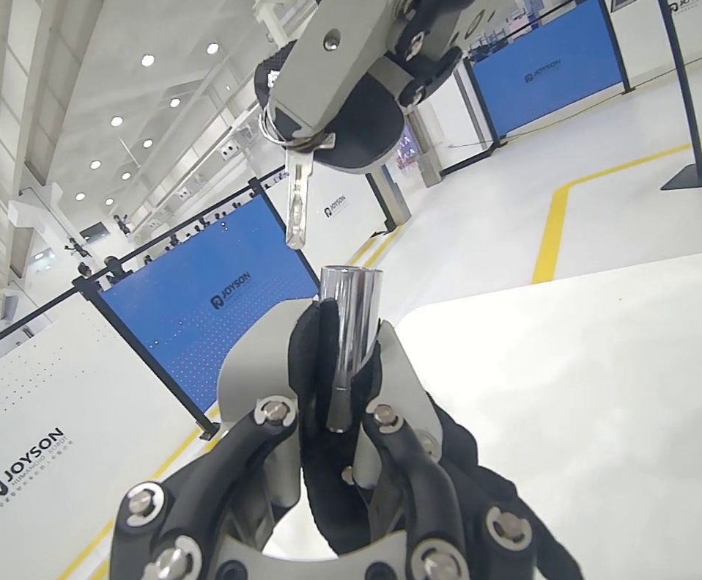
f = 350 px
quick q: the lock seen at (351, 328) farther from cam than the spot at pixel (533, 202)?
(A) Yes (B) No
B

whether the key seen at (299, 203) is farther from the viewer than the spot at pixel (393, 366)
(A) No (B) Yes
B

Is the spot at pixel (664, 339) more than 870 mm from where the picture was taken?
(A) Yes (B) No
B

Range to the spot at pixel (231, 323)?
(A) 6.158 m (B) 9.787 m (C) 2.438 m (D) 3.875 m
C

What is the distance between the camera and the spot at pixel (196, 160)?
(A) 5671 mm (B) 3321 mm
A

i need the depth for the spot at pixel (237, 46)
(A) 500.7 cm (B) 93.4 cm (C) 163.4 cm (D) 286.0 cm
A

